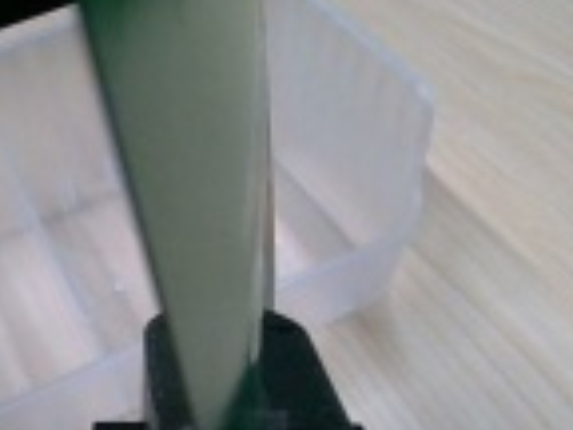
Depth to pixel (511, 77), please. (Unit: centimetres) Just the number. 49.3
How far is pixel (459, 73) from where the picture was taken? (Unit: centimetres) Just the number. 49.7
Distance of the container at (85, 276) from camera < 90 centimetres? yes
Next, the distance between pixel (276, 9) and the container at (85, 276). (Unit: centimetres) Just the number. 14.8
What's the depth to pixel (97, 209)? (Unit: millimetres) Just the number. 420
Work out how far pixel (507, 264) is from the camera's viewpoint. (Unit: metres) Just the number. 0.399
